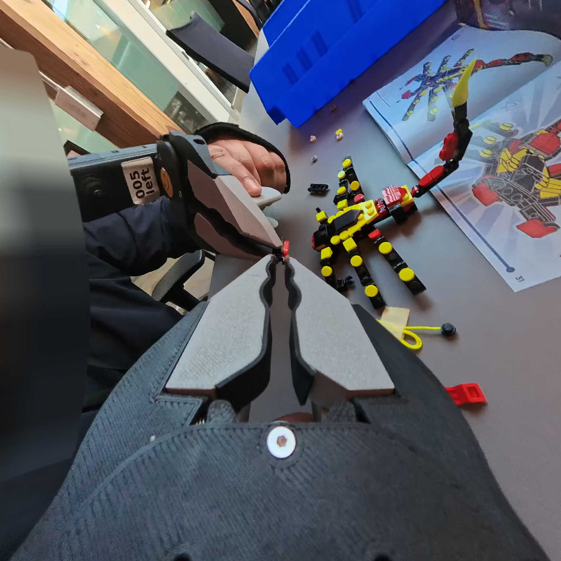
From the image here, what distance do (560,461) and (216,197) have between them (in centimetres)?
21.0

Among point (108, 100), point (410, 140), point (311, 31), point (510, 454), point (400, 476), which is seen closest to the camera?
point (400, 476)

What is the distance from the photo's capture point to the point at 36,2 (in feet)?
2.426

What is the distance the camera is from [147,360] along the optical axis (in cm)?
7.1

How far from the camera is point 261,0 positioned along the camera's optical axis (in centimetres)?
276.3

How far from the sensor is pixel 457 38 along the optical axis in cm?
22.6

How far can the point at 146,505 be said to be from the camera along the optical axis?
1.63 inches

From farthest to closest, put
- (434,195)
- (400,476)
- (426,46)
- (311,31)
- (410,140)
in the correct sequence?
(311,31)
(426,46)
(410,140)
(434,195)
(400,476)

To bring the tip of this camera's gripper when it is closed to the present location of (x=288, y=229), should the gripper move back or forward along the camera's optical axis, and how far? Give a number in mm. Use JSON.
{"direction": "forward", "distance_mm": 125}

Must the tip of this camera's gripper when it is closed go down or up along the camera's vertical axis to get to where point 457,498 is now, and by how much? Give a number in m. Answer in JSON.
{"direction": "down", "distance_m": 0.053}

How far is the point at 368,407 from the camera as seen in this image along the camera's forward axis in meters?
0.060

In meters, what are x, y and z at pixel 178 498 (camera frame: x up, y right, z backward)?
(-0.039, -0.018, -0.042)

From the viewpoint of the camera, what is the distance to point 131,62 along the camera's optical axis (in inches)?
135.28

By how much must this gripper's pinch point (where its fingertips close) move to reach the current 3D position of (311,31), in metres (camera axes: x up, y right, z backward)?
(0.286, 0.038, -0.131)

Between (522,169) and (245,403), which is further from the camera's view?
(522,169)

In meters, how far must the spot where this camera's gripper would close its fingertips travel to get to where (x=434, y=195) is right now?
0.120

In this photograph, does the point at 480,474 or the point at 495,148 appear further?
the point at 495,148

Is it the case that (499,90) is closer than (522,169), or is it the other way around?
(522,169)

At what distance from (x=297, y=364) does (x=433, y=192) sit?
0.166 m

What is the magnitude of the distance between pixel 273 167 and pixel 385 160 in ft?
0.347

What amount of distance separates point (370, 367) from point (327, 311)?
0.027m

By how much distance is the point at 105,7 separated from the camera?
3083 millimetres

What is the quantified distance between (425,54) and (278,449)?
375mm

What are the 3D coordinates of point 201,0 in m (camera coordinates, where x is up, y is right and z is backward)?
(5.729, -1.623, -4.815)

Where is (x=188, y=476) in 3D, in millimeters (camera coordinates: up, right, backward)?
(-37, -17, -45)

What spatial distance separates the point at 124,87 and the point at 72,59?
0.157 meters

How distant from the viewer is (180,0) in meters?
4.584
